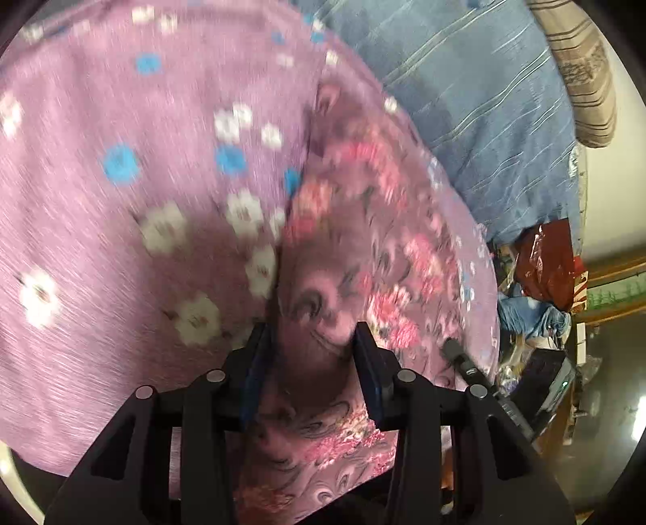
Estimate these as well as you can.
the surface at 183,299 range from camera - 0.111 m
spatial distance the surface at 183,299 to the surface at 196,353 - 0.028 m
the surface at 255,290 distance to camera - 0.138 m
